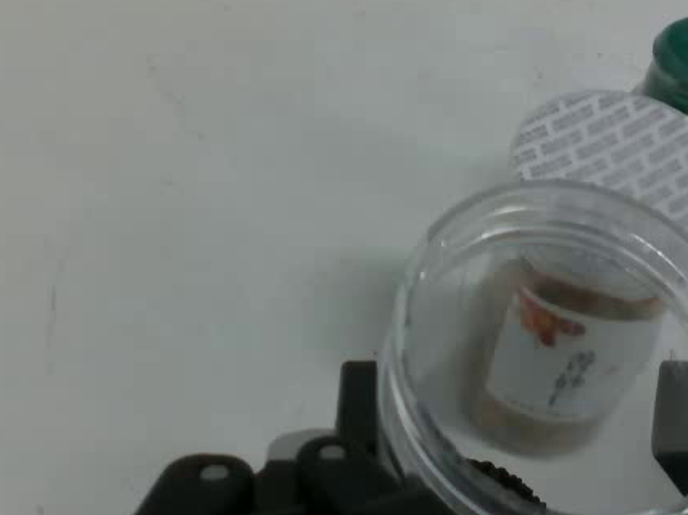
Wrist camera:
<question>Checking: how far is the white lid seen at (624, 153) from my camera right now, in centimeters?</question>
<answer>27.2 cm</answer>
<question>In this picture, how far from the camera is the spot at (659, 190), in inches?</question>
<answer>10.4 in</answer>
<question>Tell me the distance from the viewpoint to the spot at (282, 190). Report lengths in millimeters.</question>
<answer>414 mm</answer>
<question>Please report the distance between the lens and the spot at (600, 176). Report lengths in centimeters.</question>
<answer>26.6 cm</answer>
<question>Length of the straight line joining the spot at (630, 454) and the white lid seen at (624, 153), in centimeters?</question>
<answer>12.7 cm</answer>
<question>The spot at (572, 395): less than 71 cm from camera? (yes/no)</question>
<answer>yes</answer>
